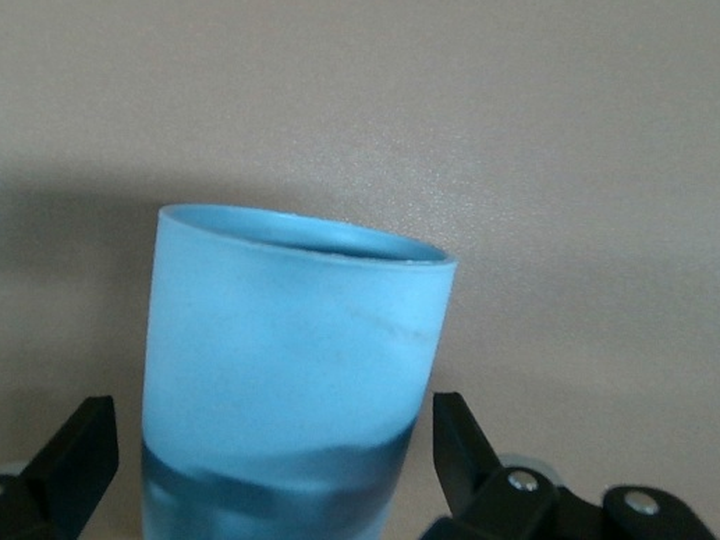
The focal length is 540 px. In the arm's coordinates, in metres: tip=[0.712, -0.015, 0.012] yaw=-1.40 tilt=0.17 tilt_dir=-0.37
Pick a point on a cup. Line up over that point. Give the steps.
Cup: pixel (294, 331)
Going straight down, the gripper lands at: (275, 404)
Error right in the image ≈ 0.003 m
Error up in the image ≈ 0.034 m
Image right, in the arm's axes = (cos(yaw), sin(yaw)) = (cos(-1.40), sin(-1.40)) = (0.170, -0.985)
Image up, in the arm's axes = (-sin(yaw), cos(yaw)) = (0.985, 0.170)
Move = error right × image right + error up × image up = 0.003 × (0.170, -0.985) + 0.034 × (0.985, 0.170) = (0.034, 0.003) m
Goal = tip + move = (0.712, -0.015) + (0.034, 0.003) = (0.746, -0.012) m
Distance to move = √(0.034² + 0.003²) = 0.034 m
Lined up already (within 0.02 m)? 0.034 ≥ 0.02, so no
